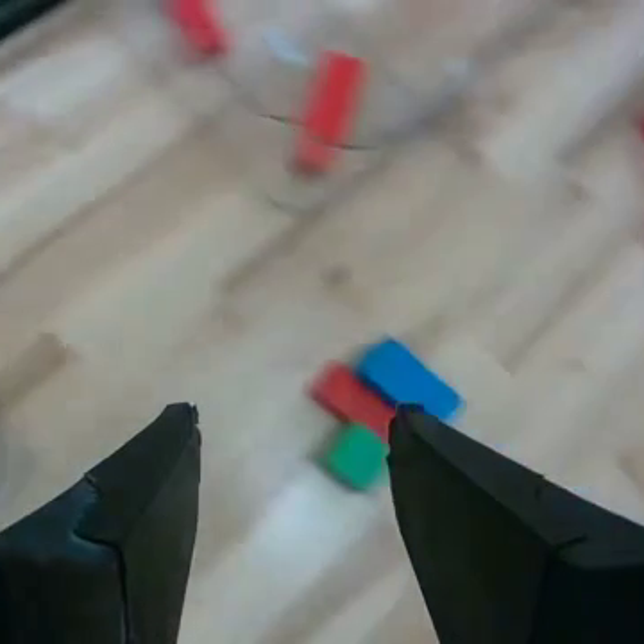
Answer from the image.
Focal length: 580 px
The span of the blue block at [390, 369] from edge to edge is 1.2 inches.
Judging from the image, the blue block at [390, 369] is about 2.5 inches long.
The distance between the lens and the green block at [355, 458] is 13.1 inches.
Seen from the camera, the blue block at [390, 369] lies at a depth of 13.7 inches.
